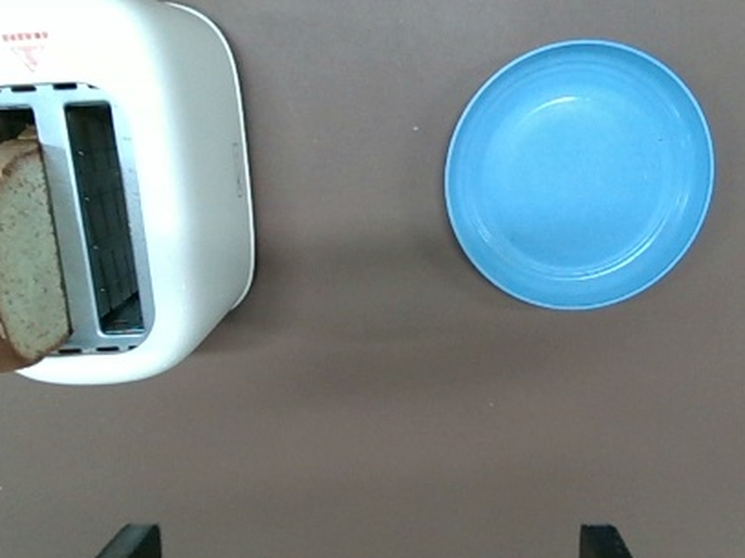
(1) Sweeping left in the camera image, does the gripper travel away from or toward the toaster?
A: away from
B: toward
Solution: B: toward
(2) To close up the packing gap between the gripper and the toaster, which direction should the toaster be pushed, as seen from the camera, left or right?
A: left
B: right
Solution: B: right
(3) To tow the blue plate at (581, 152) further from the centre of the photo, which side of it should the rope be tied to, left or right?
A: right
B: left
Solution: A: right
